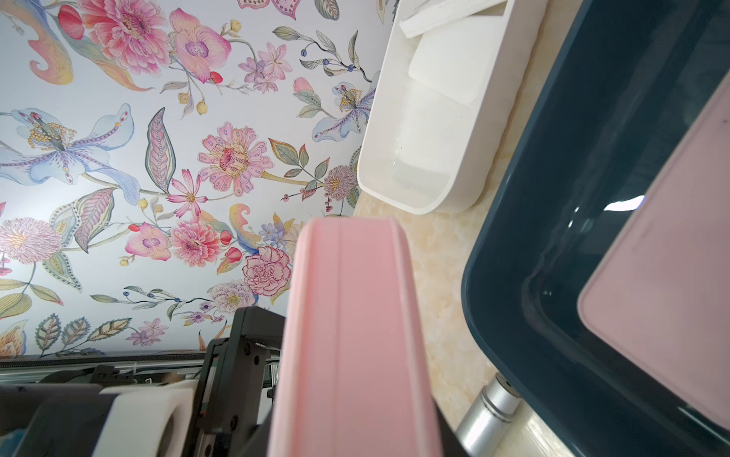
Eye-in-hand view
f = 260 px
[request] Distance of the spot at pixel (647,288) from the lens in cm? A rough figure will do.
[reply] About 15cm.
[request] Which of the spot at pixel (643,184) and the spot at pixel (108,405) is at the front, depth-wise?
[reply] The spot at pixel (108,405).
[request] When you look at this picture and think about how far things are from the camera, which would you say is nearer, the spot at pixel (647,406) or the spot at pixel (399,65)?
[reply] The spot at pixel (647,406).
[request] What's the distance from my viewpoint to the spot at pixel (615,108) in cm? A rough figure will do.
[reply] About 19cm.
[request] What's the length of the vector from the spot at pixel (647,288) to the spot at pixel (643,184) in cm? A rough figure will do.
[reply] About 8cm.
